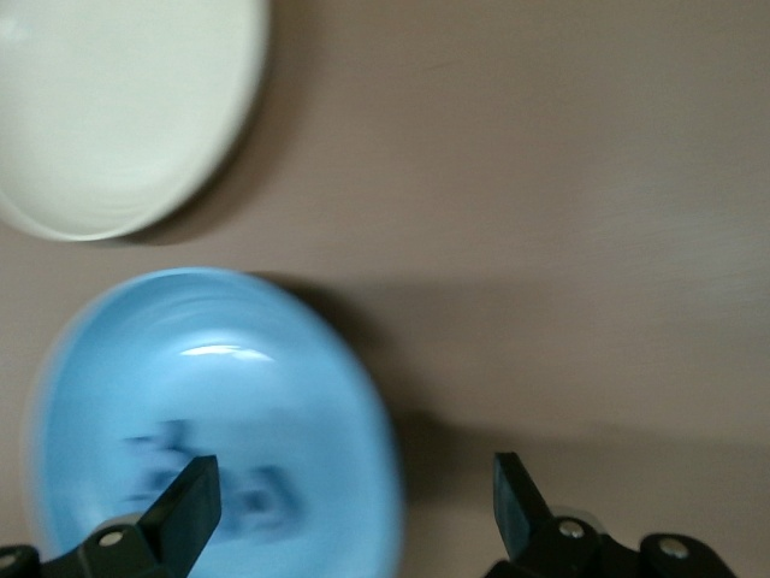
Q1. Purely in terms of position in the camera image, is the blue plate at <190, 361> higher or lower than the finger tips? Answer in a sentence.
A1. The blue plate at <190, 361> is higher in the camera image.

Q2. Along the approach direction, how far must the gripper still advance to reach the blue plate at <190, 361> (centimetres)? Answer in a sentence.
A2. For the fingertips to be even with the blue plate at <190, 361>, the arm must advance 8.3 cm.

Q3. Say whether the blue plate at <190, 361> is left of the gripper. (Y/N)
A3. Y

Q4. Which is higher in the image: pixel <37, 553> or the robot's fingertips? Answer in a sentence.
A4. In the image, the robot's fingertips appear higher than pixel <37, 553>.

